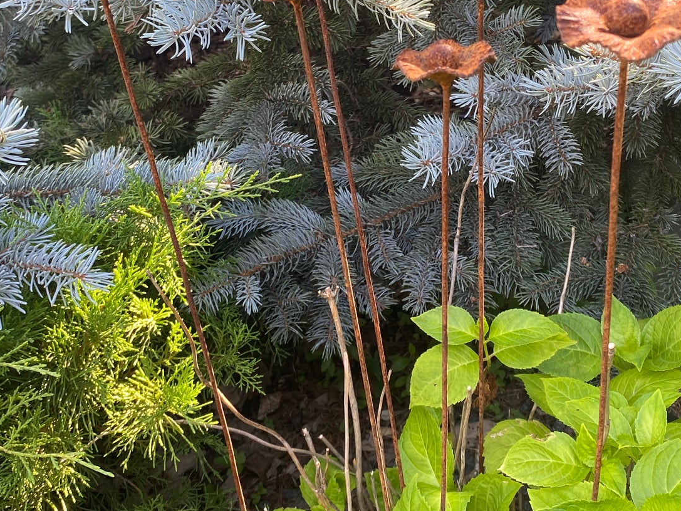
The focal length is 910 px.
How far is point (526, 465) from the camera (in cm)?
89.1
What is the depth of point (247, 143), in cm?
147.6
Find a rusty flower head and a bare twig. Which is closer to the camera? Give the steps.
Rusty flower head: at (627, 17), depth ~ 60.6 cm
Bare twig: at (567, 272), depth ~ 116.8 cm
Comparison: 60.6 < 116.8
Closer: rusty flower head
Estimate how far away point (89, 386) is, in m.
1.162
